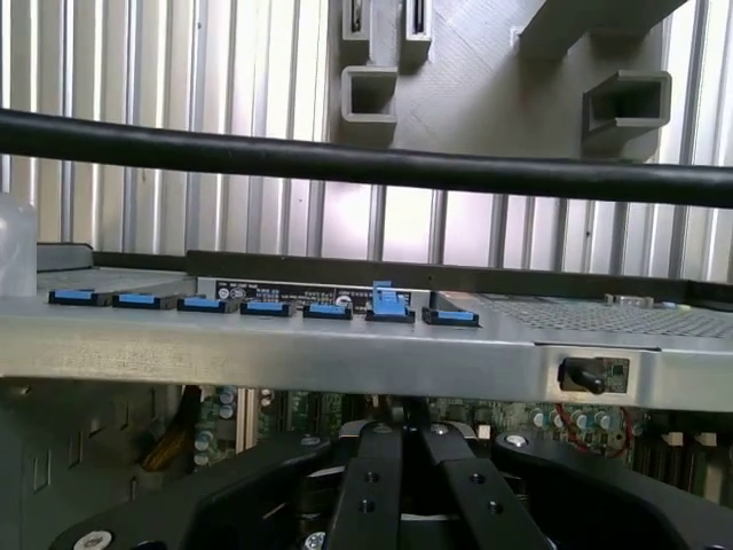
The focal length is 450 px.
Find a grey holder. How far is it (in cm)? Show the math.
Pixel: (627, 108)
Edges: (582, 114), (669, 114)
Apparent size = 669 - 582 = 87 px
True size ~ 4.8 cm
Depth = focal length * true size / apparent size = 450 * 4.8 / 87 = 24.8 cm
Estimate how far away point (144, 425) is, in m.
0.232
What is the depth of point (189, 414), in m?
0.219
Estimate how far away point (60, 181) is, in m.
0.287
